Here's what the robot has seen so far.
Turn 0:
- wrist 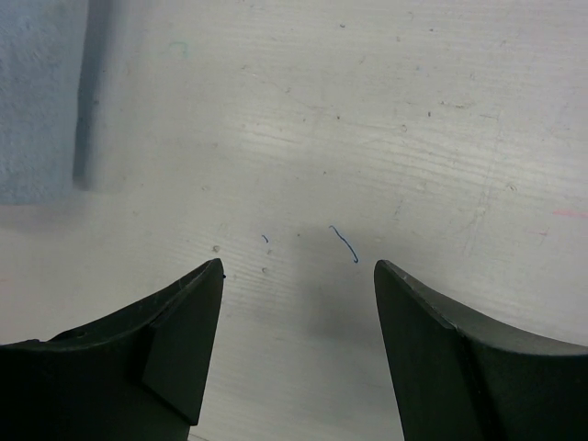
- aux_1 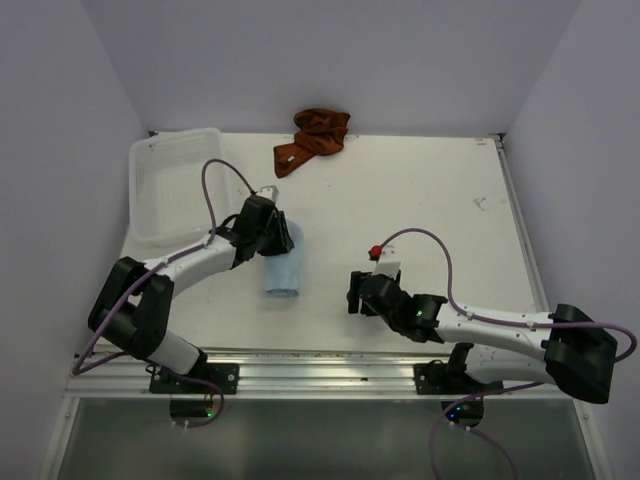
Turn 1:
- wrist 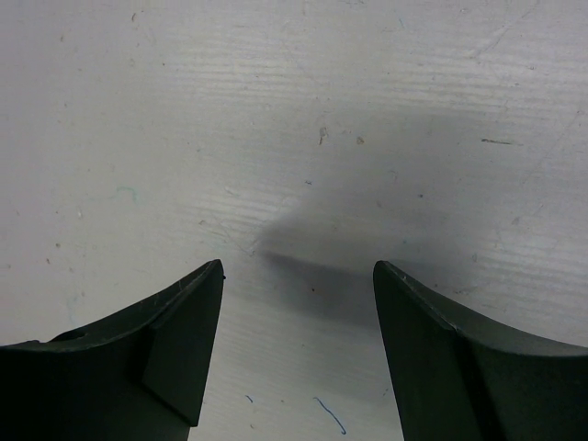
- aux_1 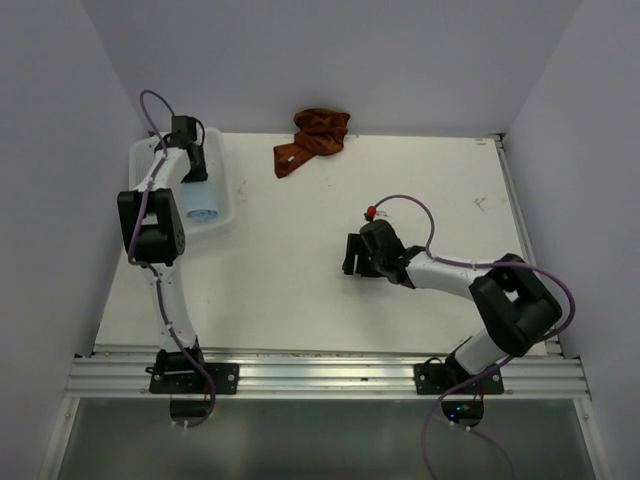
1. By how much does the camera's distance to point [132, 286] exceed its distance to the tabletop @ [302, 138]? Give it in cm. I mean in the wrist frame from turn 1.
approx. 5.0cm
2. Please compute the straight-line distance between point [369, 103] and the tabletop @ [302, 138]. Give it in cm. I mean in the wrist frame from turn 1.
approx. 3.0cm
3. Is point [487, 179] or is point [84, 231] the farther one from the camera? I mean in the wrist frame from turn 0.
point [84, 231]
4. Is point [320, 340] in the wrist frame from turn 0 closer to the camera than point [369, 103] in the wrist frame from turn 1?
no
